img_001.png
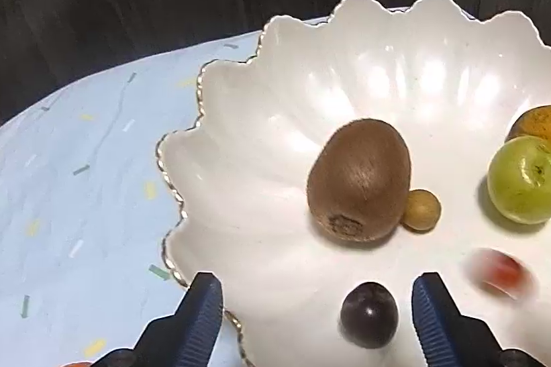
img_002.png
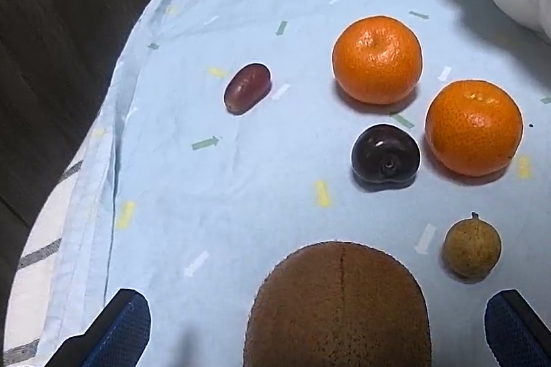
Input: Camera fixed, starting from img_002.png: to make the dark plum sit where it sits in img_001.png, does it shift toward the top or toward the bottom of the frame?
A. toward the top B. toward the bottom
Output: B
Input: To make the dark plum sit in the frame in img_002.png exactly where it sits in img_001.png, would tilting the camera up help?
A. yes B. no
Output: A
